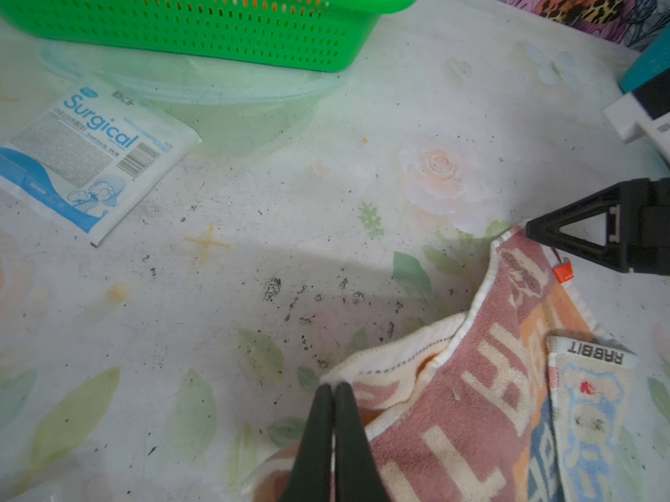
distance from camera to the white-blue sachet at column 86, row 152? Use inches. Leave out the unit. 8.1
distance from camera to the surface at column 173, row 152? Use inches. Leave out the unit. 8.7
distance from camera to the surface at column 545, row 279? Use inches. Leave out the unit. 11.1
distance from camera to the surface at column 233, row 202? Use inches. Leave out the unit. 9.1
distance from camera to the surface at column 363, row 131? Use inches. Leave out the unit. 11.4
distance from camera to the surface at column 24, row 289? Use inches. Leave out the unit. 7.0
